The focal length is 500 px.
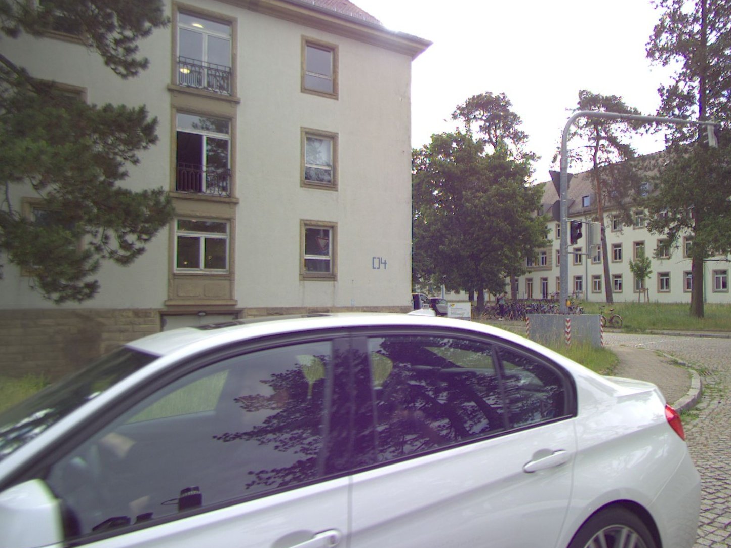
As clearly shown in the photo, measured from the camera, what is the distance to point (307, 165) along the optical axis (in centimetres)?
2007

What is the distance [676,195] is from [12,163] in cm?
2507

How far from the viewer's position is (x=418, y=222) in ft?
114

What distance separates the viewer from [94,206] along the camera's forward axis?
11509mm

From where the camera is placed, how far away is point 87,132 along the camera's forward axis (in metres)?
11.4

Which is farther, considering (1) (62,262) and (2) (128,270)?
(2) (128,270)

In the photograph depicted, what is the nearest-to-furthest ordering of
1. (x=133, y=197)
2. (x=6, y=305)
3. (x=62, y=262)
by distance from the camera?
(x=62, y=262) < (x=133, y=197) < (x=6, y=305)

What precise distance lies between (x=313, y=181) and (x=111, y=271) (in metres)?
7.51

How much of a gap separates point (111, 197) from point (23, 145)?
3.60 meters

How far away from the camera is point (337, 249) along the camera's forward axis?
2010 cm

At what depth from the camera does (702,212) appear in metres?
22.3

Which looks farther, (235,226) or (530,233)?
(530,233)

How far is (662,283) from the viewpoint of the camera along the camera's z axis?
51285 millimetres

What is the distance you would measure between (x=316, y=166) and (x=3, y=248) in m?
12.3

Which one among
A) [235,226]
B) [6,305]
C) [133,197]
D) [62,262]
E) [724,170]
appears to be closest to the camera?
[62,262]

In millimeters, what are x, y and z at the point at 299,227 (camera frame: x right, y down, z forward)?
(-2457, -1677, 19347)

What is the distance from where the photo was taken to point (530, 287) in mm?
69174

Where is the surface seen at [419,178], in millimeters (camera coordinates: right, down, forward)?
(3897, -6482, 35010)

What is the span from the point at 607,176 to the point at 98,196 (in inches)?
1856

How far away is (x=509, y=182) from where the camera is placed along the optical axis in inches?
1252

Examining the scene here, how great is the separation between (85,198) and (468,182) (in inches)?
1131

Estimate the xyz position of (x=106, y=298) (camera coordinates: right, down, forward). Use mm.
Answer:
(-8145, 740, 16713)
